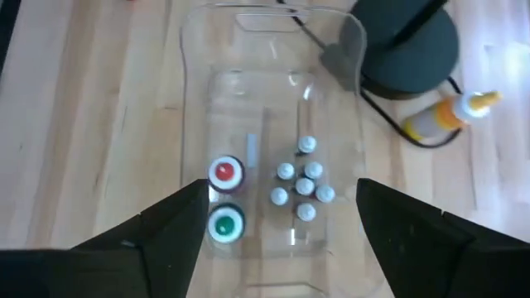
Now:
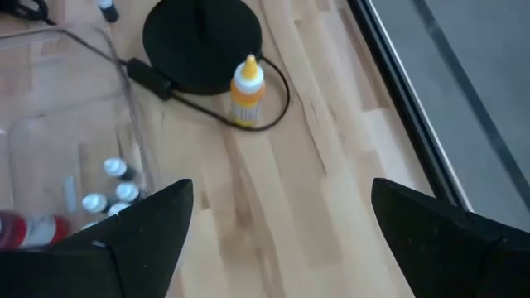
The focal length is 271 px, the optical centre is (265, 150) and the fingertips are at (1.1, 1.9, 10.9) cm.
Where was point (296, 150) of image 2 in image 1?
[453, 177]
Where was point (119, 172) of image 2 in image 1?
[311, 150]
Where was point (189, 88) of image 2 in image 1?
[374, 88]
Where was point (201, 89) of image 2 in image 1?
[385, 92]
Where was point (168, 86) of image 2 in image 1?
[360, 80]
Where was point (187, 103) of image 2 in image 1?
[369, 101]
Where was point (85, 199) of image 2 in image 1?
[284, 166]
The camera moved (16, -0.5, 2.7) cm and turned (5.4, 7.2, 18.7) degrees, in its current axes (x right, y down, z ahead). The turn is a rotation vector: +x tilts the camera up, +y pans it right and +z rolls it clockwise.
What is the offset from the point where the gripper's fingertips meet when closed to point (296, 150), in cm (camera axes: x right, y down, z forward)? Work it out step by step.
In image 1: (453, 177)
Lens distortion: small
Without the rotation = (453, 177) rotated by (-5.4, -7.2, -18.7) degrees = (410, 147)
Disparity in x = 410 − 296 = 114 px
Pixels from centre = 410 − 265 = 145 px
Depth = (focal length × move right − pixels from centre × move ahead) / disparity = (271 × 16 − 145 × 2.7) / 114 = (4336 − 391.5) / 114 = 3944.5 / 114 = 34.6 cm
Right of the camera = (x − centre x) × depth / focal length = (296 − 265) × 34.6 / 271 = 4.0 cm
Down from the camera = (y − centre y) × depth / focal length = (150 − 150) × 34.6 / 271 = 0.0 cm
From the fingertips = (right, down, depth) − fingertips = (4.0, 0.0, 34.6) − (1.1, 1.9, 10.9) = (2.9, -1.9, 23.7) cm
Between the fingers? no
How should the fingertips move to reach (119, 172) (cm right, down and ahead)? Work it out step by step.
In image 1: (311, 150)
Lens distortion: small
Without the rotation = (311, 150) rotated by (-5.4, -7.2, -18.7) degrees = (279, 166)
Disparity in x = 279 − 119 = 160 px
Pixels from centre = 279 − 265 = 14 px
Depth = (focal length × move right − pixels from centre × move ahead) / disparity = (271 × 16 − 14 × 2.7) / 160 = (4336 − 37.8) / 160 = 4298.2 / 160 = 26.9 cm
Right of the camera ≈ -14.6 cm
Down from the camera ≈ 2.3 cm
From the fingertips = (right, down, depth) − fingertips = (-14.6, 2.3, 26.9) − (1.1, 1.9, 10.9) = (-15.7, 0.4, 16.0) cm
Between the fingers? no
